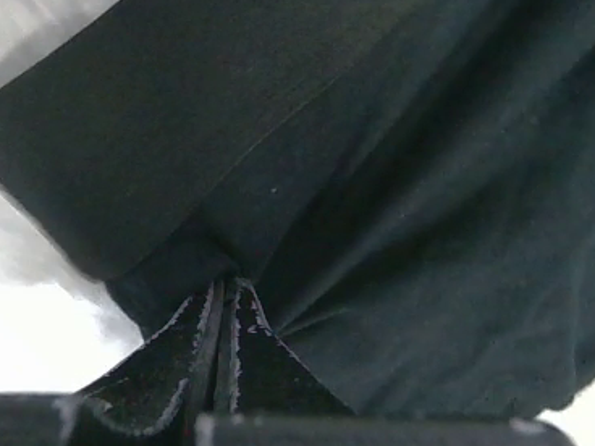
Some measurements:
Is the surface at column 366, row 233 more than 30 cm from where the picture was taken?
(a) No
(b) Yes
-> (a)
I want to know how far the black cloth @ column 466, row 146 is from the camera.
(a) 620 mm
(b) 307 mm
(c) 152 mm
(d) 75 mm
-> (c)
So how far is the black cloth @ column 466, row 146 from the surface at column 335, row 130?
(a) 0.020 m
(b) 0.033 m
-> (b)
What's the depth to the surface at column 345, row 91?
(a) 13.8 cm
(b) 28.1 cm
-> (a)
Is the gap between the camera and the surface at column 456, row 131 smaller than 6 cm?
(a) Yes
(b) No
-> (b)
